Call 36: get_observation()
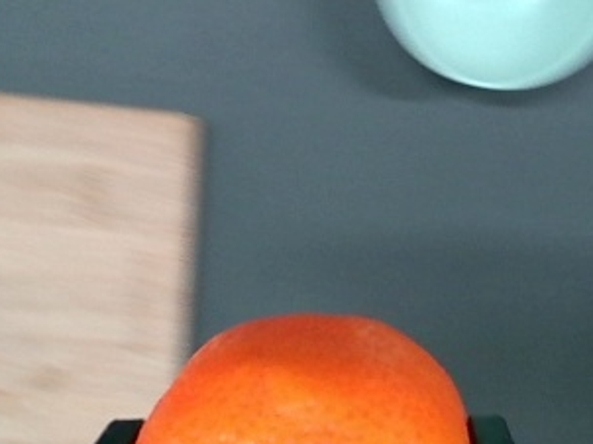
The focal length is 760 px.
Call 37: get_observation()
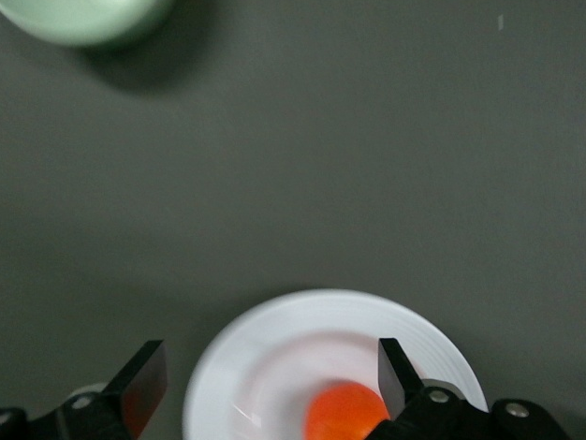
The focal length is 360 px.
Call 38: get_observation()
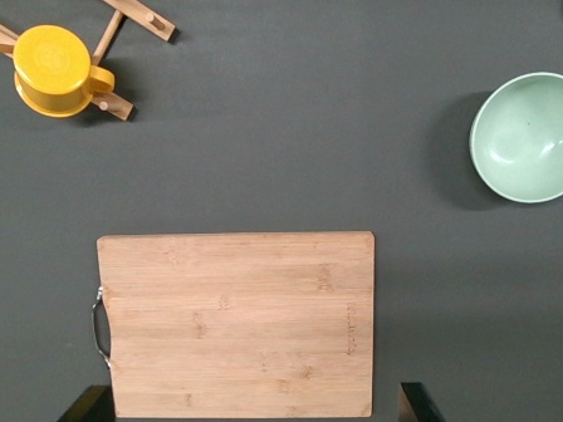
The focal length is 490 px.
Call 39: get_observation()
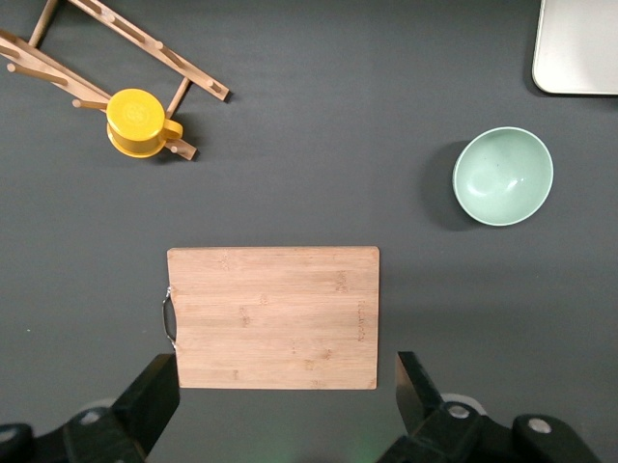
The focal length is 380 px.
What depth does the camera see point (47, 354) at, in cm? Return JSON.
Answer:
{"estimate_cm": 63.8}
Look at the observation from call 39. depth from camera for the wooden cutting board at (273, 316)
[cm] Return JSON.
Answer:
{"estimate_cm": 60.4}
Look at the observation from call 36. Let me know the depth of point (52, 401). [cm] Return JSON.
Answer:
{"estimate_cm": 51.0}
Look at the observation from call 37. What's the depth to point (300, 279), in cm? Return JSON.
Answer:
{"estimate_cm": 28.9}
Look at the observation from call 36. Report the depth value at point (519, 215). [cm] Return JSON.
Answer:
{"estimate_cm": 48.2}
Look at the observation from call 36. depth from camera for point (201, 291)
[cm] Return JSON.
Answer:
{"estimate_cm": 49.8}
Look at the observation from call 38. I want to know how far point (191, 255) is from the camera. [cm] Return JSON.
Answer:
{"estimate_cm": 58.7}
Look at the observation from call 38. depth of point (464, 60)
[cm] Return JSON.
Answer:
{"estimate_cm": 55.3}
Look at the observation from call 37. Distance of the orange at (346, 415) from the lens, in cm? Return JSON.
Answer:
{"estimate_cm": 25.7}
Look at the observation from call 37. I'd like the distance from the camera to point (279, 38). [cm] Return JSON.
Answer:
{"estimate_cm": 27.6}
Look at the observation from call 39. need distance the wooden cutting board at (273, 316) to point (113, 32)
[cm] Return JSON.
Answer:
{"estimate_cm": 49.3}
